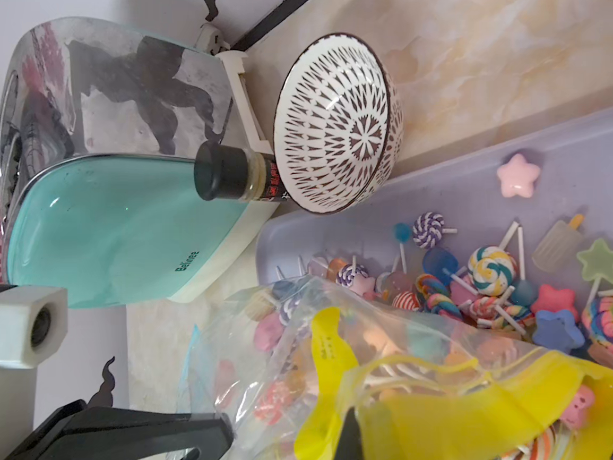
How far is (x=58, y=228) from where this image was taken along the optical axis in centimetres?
32.1

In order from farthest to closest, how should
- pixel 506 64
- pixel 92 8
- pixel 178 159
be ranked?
pixel 92 8
pixel 178 159
pixel 506 64

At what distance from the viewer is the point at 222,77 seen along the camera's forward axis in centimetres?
39.3

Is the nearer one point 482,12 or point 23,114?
point 482,12

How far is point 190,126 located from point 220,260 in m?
0.155

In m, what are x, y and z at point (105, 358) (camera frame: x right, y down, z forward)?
(-0.383, 0.235, 0.791)

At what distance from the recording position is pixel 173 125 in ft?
1.085

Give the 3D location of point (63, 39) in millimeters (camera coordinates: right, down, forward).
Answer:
(-189, -142, 324)

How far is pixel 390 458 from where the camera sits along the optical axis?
0.235ft

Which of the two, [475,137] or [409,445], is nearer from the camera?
[409,445]

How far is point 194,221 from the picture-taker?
367mm

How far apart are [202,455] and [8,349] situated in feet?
0.335

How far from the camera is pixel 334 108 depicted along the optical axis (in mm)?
296

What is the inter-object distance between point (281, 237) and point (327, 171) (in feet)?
0.357

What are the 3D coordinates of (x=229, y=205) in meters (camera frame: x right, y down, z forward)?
(-0.070, -0.022, 0.362)

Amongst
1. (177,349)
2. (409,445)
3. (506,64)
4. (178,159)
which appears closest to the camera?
(409,445)

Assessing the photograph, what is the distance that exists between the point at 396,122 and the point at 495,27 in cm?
8.6

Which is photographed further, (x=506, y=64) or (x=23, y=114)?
(x=23, y=114)

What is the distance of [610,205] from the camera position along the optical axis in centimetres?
16.3

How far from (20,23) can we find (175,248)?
339mm

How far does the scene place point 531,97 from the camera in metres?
0.196

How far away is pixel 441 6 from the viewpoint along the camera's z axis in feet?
0.800

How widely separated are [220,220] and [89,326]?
1.791 feet
